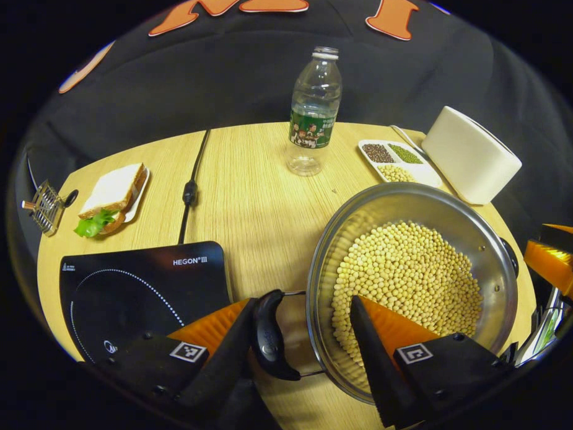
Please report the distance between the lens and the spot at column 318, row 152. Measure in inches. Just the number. 9.6
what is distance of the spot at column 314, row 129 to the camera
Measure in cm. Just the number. 21.1
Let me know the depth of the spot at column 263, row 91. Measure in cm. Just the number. 33.7
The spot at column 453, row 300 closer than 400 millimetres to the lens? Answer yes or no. yes
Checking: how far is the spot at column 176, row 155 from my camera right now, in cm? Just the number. 30.3
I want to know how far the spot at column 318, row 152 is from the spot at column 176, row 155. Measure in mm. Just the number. 252
